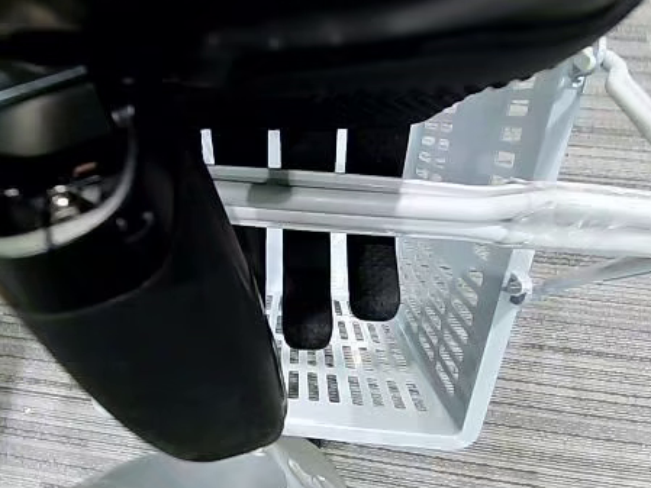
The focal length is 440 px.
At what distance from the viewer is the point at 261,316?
79 millimetres

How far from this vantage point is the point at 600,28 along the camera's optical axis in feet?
0.20

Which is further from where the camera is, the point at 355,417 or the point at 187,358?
the point at 355,417

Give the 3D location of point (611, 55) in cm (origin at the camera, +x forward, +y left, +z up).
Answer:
(22.7, -13.3, 8.8)

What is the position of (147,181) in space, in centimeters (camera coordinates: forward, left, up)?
(5.1, 2.1, 0.7)

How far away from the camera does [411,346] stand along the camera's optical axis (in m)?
0.38

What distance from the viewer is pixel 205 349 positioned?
0.07m

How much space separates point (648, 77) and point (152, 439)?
950mm

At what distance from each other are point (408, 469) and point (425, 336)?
0.33m

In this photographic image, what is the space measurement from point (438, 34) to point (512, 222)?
0.220 ft

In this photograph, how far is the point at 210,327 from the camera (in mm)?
66

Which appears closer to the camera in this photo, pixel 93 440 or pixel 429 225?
pixel 429 225

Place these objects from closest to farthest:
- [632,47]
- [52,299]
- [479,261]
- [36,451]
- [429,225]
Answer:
[52,299] < [429,225] < [479,261] < [36,451] < [632,47]

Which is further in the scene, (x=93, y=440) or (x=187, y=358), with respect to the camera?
(x=93, y=440)

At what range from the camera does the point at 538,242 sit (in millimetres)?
114

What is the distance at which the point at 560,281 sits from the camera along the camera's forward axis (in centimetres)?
23.5

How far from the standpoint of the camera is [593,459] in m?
0.59

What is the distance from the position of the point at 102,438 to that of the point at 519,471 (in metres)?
0.58

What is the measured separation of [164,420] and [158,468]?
0.12 metres

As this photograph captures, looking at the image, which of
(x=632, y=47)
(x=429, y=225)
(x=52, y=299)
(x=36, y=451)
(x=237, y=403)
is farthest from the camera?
(x=632, y=47)

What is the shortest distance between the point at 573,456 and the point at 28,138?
71.7 centimetres

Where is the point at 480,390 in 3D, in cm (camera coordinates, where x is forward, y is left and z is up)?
(29.8, -10.2, -9.8)

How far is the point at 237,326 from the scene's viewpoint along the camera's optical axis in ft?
0.23
